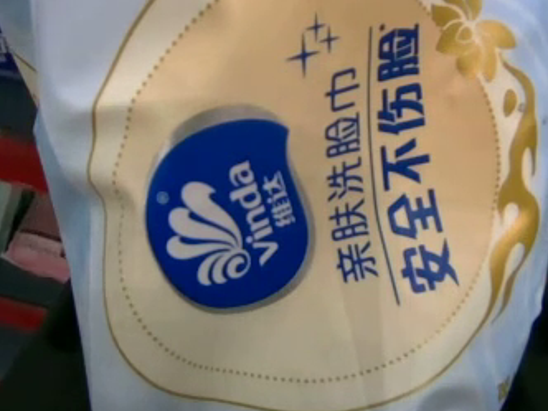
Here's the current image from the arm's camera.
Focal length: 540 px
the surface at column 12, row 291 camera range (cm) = 72.3
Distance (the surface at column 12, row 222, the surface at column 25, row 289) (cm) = 9.7
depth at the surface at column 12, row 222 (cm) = 74.5
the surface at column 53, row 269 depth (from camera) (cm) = 72.9
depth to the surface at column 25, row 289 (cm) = 72.6
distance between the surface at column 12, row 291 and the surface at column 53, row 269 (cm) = 6.2
